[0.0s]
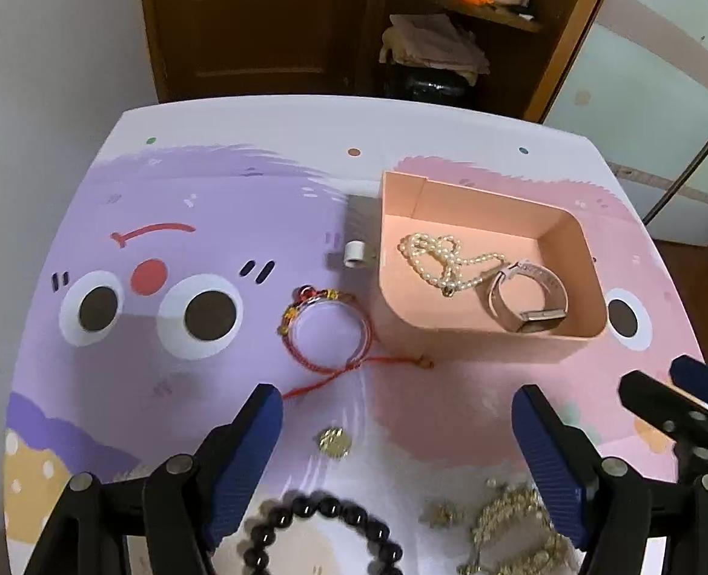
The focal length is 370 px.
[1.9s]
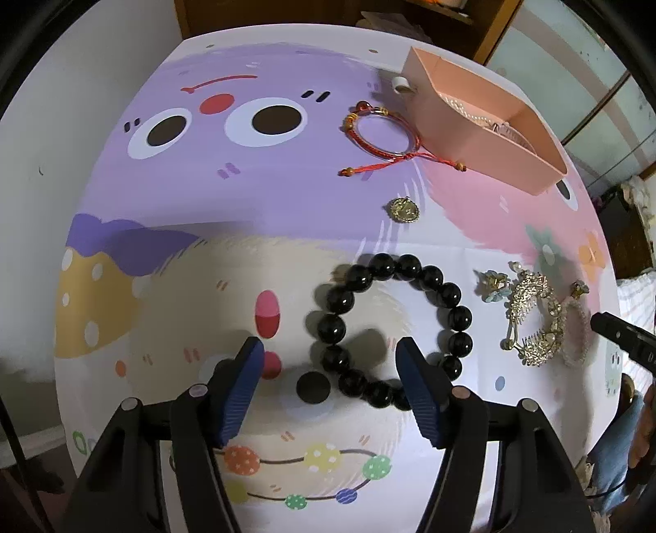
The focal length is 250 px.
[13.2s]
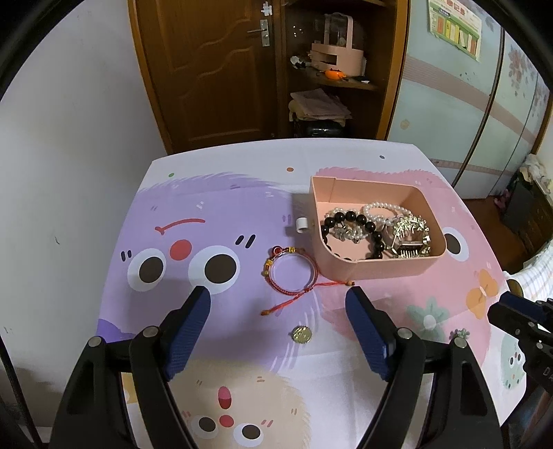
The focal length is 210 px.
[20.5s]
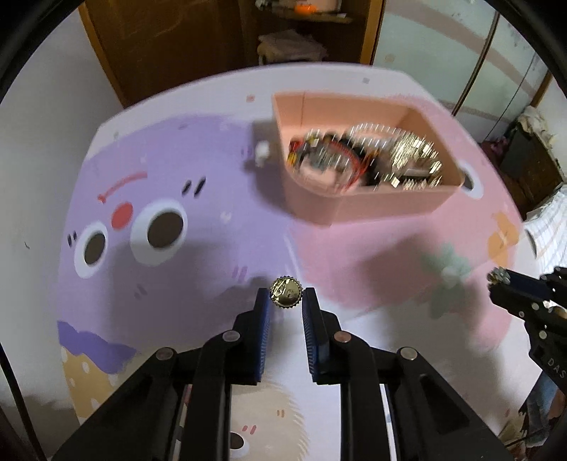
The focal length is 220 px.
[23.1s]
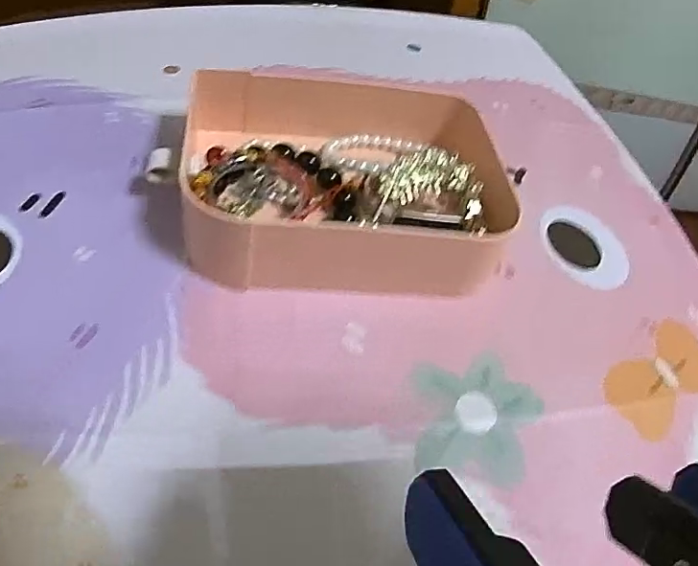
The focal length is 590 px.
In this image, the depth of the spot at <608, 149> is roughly 45.4 cm.
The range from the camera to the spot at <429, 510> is 10.6 cm.
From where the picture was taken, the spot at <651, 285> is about 36.0 cm away.
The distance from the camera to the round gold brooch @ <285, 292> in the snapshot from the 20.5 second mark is 12.6 cm.
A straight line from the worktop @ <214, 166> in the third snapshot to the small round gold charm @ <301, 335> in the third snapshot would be 32.5 cm long.
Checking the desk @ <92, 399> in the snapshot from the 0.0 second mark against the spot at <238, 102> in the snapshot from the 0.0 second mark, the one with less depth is the desk @ <92, 399> in the snapshot from the 0.0 second mark.
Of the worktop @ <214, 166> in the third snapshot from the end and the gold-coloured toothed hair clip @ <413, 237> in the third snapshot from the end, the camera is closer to the gold-coloured toothed hair clip.
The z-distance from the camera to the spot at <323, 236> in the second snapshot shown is 14.7 cm.
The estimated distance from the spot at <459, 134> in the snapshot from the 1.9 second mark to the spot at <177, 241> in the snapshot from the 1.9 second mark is 21.0 cm.
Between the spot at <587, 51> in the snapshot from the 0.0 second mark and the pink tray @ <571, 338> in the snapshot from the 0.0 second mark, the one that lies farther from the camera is the spot at <587, 51> in the snapshot from the 0.0 second mark.
